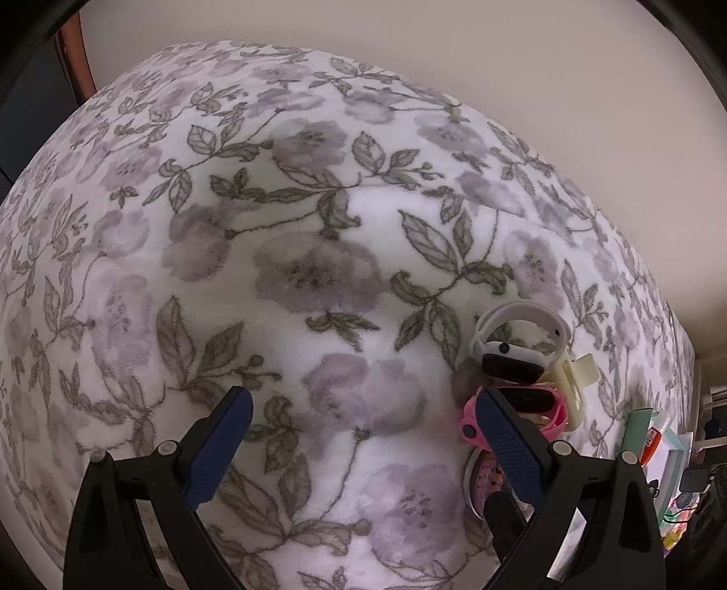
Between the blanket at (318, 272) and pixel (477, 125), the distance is 24.3 centimetres.
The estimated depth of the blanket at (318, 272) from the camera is 15.7 centimetres.
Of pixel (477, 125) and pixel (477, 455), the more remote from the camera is pixel (477, 125).
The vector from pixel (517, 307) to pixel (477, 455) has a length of 9.0 centimetres.
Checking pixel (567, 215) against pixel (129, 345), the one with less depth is pixel (129, 345).
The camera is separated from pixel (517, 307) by 14.8 centimetres.
